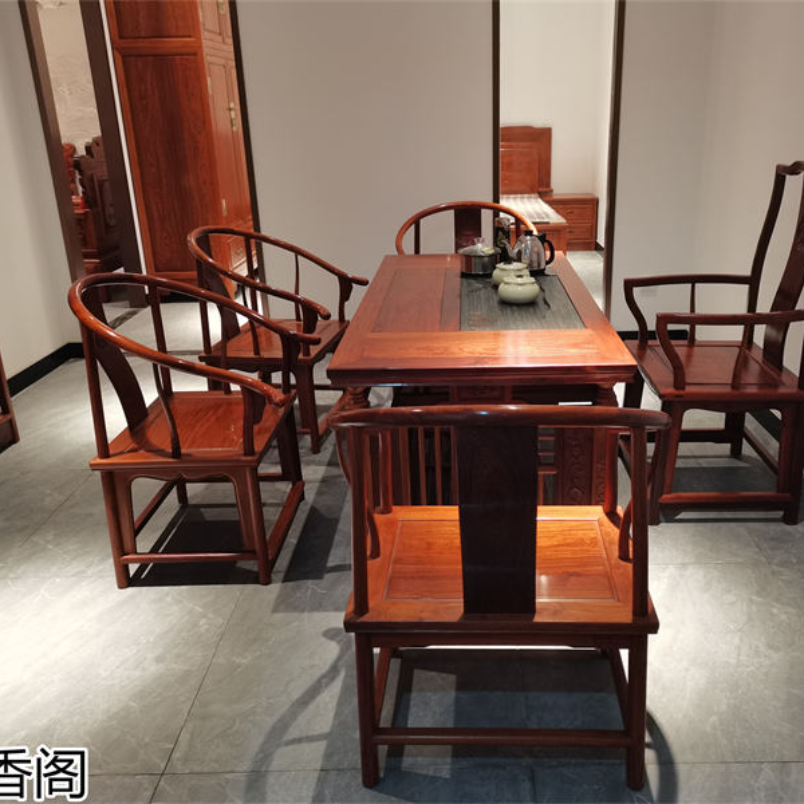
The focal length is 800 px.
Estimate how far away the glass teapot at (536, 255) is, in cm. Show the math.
Endpoints: (512, 252), (555, 252)
Real span ≈ 15.9 cm
Apparent span = 555 − 512 = 43 px
Depth = focal length × real span ÷ apparent span = 800 × 15.9 ÷ 43 = 295.8 cm
